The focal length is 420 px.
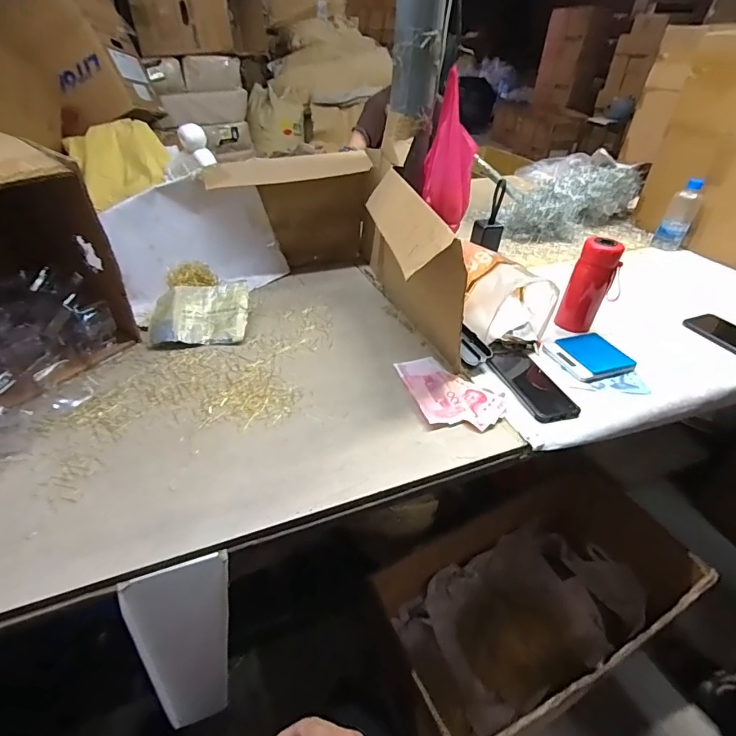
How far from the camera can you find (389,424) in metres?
0.648

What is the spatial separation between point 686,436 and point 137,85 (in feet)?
7.663

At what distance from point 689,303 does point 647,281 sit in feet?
0.344

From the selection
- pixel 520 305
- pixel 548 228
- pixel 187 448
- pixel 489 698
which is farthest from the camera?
pixel 548 228

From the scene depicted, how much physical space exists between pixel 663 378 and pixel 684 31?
66.44 inches

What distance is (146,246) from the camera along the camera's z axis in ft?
2.753

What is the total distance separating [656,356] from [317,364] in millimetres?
636

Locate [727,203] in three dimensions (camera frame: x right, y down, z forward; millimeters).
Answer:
(943, -437, 1159)

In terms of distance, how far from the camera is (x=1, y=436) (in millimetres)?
563

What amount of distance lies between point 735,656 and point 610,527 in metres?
0.444

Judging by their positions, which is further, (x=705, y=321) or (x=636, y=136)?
(x=636, y=136)

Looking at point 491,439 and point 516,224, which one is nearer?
point 491,439

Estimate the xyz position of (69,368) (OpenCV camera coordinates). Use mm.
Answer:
(-512, 1, 684)

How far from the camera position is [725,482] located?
55.69 inches

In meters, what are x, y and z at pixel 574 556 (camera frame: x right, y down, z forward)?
(0.507, 0.466, 1.098)

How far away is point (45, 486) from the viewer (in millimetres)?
532

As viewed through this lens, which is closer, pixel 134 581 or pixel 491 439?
pixel 134 581

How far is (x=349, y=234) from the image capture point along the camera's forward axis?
1.061 metres

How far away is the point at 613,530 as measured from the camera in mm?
1056

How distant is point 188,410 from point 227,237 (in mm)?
480

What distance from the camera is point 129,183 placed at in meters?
1.385

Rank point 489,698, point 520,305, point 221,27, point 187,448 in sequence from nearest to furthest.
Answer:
point 187,448
point 520,305
point 489,698
point 221,27

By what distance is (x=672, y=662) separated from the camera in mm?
1139
